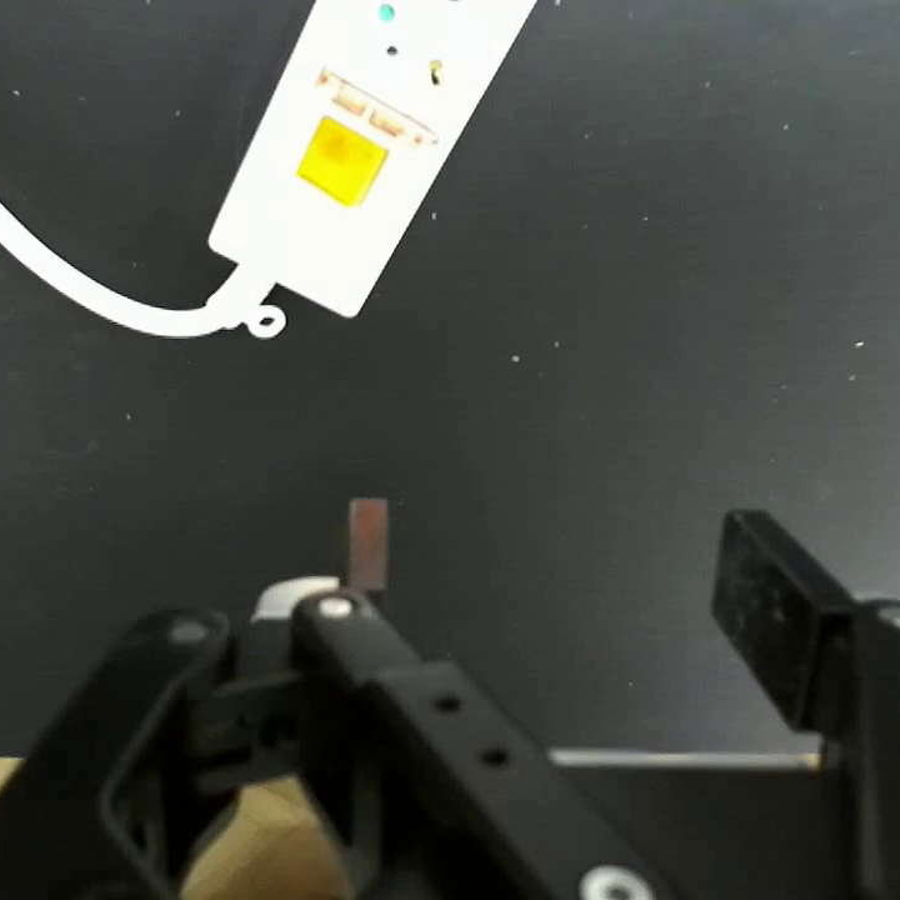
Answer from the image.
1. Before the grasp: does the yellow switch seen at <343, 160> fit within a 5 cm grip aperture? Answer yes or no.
Yes.
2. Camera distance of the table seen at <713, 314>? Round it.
32 cm.
